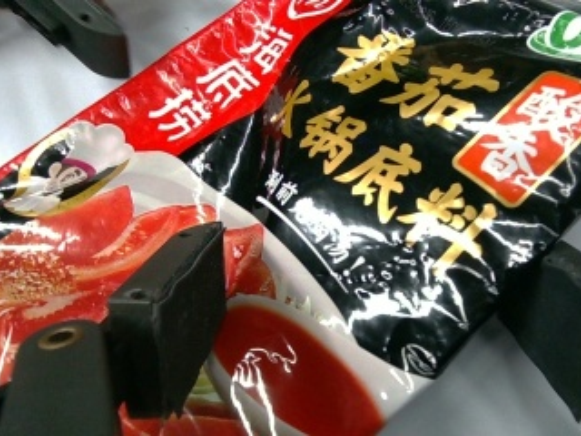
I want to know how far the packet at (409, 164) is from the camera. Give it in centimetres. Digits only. 9.3
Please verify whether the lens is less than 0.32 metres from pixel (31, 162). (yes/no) Yes
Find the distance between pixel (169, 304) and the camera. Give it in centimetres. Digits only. 6.2
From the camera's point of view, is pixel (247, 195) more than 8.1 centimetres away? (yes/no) Yes
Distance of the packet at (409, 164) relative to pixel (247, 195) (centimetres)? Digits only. 4.5
